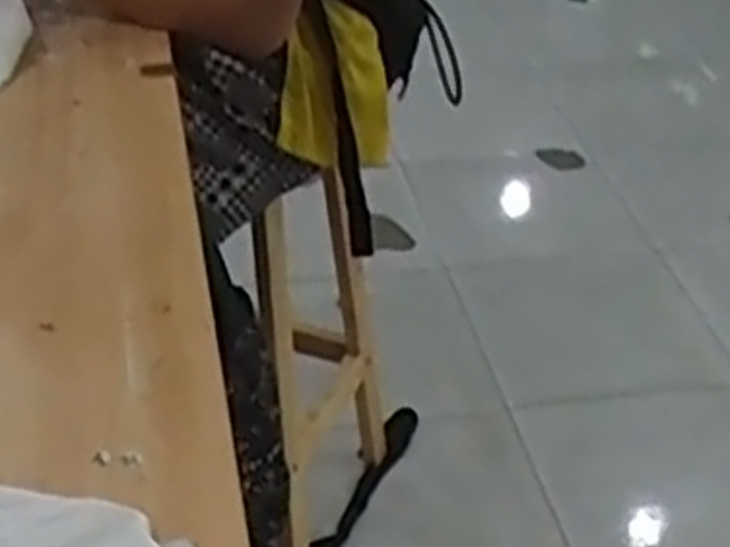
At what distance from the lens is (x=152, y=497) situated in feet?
1.934

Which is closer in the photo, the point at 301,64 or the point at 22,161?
the point at 22,161

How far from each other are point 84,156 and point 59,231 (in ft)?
0.327

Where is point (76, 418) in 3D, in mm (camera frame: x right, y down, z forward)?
(-150, 76, 643)

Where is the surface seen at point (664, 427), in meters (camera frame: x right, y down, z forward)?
(0.446, 0.230, 1.824)

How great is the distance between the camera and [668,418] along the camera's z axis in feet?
6.022

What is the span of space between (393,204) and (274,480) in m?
1.281

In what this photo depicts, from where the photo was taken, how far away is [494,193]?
2.409 meters

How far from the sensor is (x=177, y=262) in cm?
75.7

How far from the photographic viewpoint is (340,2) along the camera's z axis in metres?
1.220

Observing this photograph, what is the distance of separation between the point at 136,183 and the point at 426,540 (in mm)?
942

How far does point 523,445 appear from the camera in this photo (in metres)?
1.802

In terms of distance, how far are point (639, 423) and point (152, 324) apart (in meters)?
1.247

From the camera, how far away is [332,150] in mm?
1254

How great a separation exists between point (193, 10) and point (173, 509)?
0.570m

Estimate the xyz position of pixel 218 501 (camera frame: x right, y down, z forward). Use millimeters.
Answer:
(-70, 109, 582)

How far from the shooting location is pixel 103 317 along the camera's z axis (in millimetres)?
711

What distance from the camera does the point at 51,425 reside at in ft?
2.090

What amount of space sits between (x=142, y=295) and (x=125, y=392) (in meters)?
0.087
